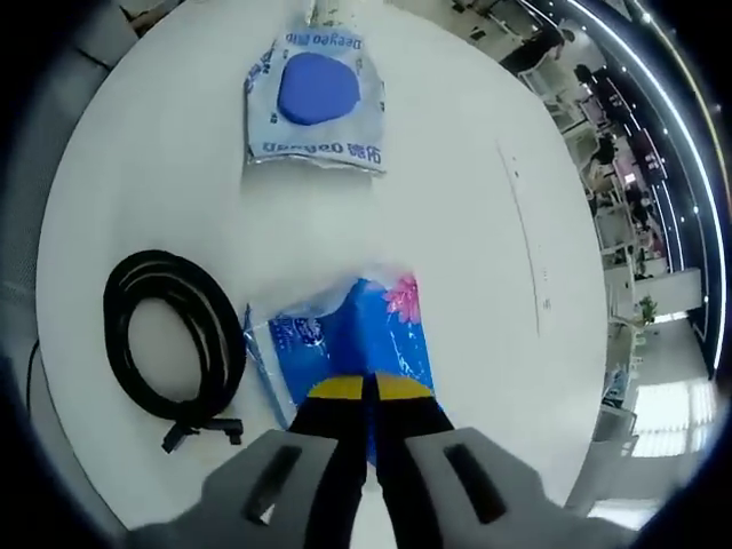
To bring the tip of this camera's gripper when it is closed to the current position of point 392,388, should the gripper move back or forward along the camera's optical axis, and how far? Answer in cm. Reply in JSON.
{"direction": "back", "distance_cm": 3.7}

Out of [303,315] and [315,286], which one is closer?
[303,315]

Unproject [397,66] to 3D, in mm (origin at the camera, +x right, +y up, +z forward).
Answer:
(37, 274, 240)

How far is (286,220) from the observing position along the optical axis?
152mm

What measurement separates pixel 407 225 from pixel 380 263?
4.2 cm

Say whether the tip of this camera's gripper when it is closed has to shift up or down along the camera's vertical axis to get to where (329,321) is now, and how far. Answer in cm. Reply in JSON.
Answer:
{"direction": "up", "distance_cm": 2.6}

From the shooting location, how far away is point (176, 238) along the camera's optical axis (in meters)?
0.12

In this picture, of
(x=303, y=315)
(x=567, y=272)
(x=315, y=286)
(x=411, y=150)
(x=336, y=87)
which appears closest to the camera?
(x=303, y=315)

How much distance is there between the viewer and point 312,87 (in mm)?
165

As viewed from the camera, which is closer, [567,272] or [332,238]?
[332,238]

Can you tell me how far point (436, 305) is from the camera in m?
0.19

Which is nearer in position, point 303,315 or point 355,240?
point 303,315

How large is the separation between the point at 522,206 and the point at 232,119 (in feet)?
1.17

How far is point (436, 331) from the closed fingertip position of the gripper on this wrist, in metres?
0.07

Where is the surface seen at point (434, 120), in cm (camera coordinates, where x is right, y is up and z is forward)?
(7.5, 17.5, 23.8)

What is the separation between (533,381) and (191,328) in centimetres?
36.6

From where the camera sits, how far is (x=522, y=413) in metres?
0.23

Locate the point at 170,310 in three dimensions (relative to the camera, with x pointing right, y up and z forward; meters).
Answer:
(-0.123, -0.025, 0.110)

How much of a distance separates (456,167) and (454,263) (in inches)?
4.40

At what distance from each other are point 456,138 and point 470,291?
0.601ft

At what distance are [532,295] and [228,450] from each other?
35.2 cm

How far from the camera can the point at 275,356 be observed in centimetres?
12.7

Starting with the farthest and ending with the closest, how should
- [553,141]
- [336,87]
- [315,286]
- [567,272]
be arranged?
[553,141] > [567,272] > [336,87] > [315,286]

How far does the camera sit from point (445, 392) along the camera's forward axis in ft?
0.59

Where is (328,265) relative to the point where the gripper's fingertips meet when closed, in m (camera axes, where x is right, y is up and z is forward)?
(-0.039, 0.058, 0.032)

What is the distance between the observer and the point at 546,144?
17.16 inches

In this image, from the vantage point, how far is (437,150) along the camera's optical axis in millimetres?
228
